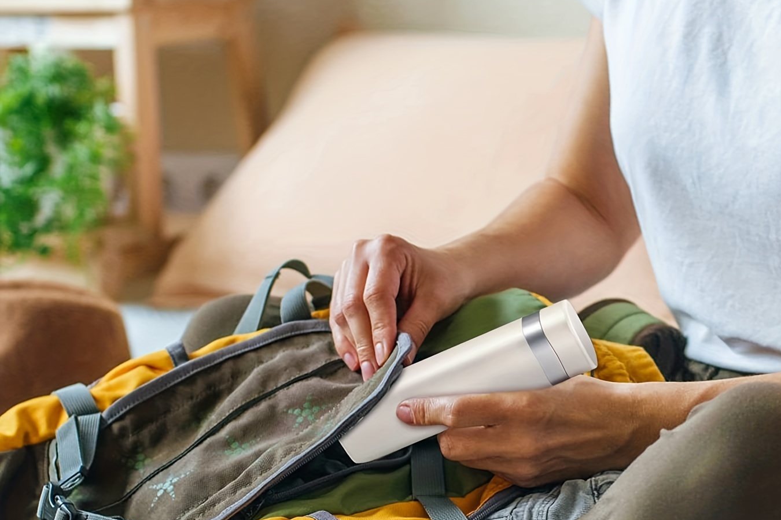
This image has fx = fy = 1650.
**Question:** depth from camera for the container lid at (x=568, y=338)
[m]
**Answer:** 1.30 m

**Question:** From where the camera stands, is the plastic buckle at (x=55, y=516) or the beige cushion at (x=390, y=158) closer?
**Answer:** the plastic buckle

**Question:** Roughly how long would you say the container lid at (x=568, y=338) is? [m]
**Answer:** 0.06 m

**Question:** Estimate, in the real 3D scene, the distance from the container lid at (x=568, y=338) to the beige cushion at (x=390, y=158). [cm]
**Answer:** 104 cm

